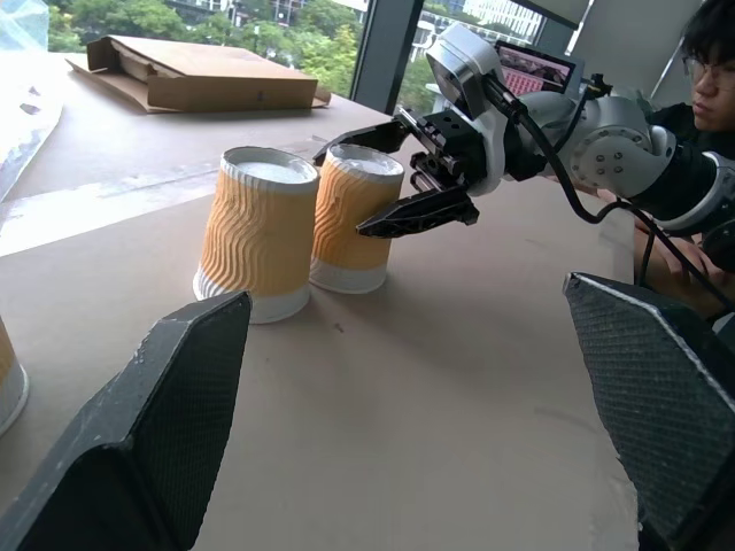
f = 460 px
the spot at (632, 350) range from camera ... 0.075 meters
pixel of the person ... (712, 68)
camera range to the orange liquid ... no orange liquid in view
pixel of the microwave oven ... not in view
